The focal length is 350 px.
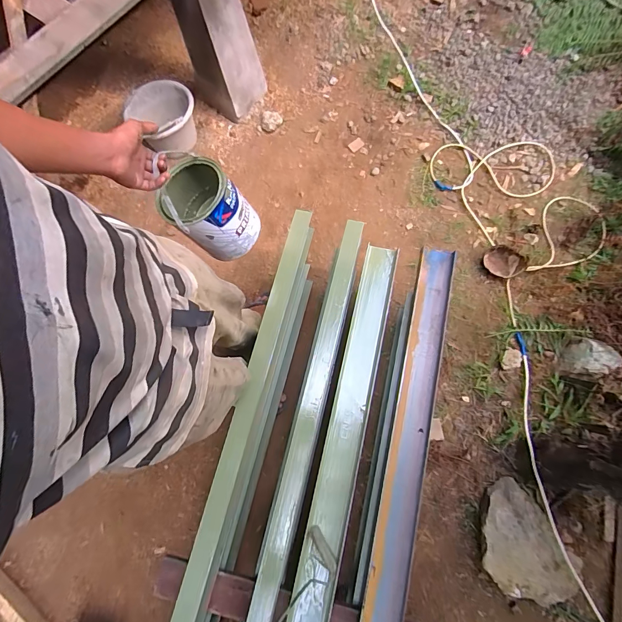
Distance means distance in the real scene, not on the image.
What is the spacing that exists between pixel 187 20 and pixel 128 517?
5.806 feet

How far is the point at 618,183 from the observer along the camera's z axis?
4.851ft

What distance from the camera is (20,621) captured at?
109.5 centimetres

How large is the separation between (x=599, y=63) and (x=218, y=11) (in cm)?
176.4

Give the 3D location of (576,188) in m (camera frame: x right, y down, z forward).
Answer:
(1.140, -0.524, 1.523)

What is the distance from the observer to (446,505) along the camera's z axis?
3.746ft

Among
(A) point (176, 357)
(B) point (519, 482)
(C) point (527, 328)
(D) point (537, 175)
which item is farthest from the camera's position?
(D) point (537, 175)

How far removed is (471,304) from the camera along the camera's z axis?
1.359 metres

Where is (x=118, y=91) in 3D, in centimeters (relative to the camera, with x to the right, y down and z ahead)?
(-92.8, -105.6, 170.7)

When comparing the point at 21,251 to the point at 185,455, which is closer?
the point at 21,251

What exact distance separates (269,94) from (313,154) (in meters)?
0.385

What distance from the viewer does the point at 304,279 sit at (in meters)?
1.161

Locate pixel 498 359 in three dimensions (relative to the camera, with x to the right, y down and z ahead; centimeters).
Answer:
(66.8, 17.5, 126.5)

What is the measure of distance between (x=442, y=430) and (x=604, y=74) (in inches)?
72.72

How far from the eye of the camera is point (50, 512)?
119.8 cm

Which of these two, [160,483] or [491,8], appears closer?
[160,483]

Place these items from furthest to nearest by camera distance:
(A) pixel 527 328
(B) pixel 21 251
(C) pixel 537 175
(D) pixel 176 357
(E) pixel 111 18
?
(C) pixel 537 175
(A) pixel 527 328
(E) pixel 111 18
(D) pixel 176 357
(B) pixel 21 251

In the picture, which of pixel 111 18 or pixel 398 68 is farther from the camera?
pixel 398 68

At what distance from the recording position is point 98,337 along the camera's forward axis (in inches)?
11.33

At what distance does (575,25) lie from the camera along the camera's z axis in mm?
1777

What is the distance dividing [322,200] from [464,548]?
4.413 feet

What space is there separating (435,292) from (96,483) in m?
1.279

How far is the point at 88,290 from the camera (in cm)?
28.5
